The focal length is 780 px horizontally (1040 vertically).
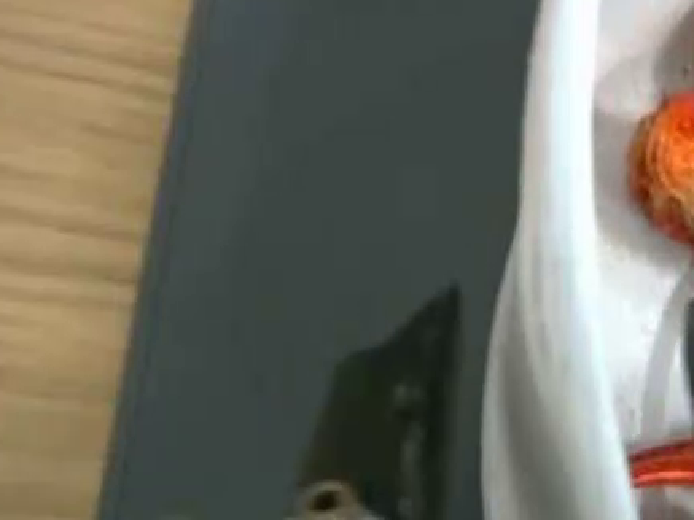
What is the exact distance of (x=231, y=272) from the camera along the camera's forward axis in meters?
0.18

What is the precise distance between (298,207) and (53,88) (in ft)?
0.18

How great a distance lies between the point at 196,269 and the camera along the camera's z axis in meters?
0.18

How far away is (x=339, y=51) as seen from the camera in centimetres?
20.3

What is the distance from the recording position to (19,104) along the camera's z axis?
0.623ft

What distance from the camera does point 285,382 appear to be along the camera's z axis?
176 millimetres

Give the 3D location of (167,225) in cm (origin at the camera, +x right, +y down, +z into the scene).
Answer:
(-3.8, -0.5, 18.3)

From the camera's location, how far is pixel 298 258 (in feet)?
0.61

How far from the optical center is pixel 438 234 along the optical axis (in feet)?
0.63

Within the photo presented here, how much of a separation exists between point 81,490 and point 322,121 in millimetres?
82

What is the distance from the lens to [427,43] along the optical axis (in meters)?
0.21

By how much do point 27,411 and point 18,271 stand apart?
0.075 feet

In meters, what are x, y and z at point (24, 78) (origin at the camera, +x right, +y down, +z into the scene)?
(-0.069, -0.029, 0.192)

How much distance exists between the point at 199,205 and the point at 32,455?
0.05 metres

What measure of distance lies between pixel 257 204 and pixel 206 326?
2.5 centimetres

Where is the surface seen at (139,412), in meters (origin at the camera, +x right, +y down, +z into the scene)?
(-0.042, 0.024, 0.171)

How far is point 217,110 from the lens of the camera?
7.61 inches

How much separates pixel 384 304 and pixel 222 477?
47 mm
